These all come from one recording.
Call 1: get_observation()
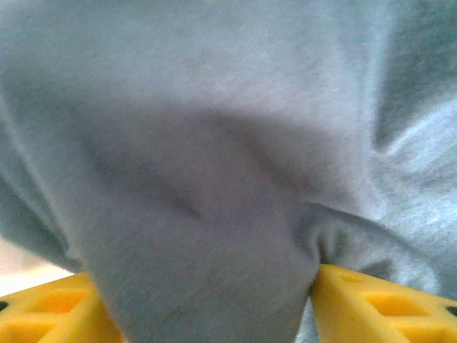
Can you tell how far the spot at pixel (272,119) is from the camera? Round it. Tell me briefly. About 8 centimeters.
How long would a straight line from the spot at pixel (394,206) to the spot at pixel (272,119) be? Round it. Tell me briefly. roughly 5 centimeters
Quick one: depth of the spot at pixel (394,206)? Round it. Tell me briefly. About 9 centimeters from the camera.
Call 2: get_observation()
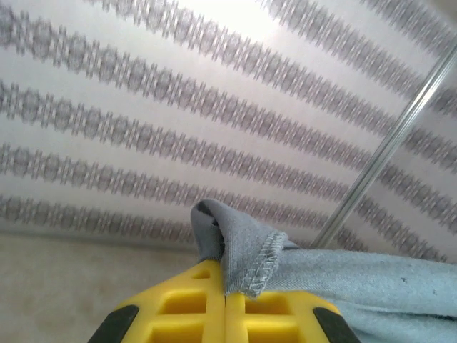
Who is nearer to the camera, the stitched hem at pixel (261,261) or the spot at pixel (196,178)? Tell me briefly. Should be the stitched hem at pixel (261,261).
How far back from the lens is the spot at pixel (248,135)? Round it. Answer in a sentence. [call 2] I'd say 78 centimeters.
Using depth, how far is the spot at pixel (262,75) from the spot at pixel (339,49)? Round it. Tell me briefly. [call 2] roughly 22 centimeters
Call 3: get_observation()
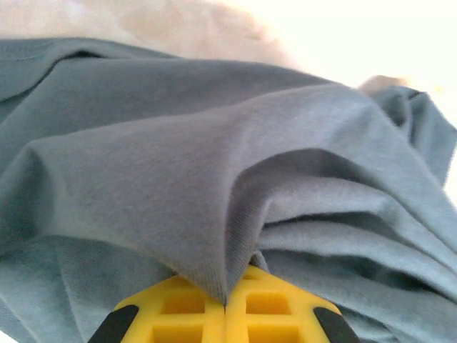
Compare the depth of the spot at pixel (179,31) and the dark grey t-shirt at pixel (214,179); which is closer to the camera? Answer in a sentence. Pretty sure it's the dark grey t-shirt at pixel (214,179).
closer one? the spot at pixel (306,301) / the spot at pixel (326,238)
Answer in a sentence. The spot at pixel (306,301) is closest.
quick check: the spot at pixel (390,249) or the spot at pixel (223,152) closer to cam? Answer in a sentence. The spot at pixel (223,152) is closer.
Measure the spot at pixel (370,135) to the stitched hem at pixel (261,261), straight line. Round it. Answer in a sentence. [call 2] It comes to 97 centimeters.
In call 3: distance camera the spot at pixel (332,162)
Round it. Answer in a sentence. It's 12 centimeters away.
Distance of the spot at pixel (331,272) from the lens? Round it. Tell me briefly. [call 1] Approximately 8 centimeters.
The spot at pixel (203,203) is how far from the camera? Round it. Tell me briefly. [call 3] Close to 7 centimeters.
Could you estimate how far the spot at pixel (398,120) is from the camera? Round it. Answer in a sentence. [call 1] That's 8 centimeters.
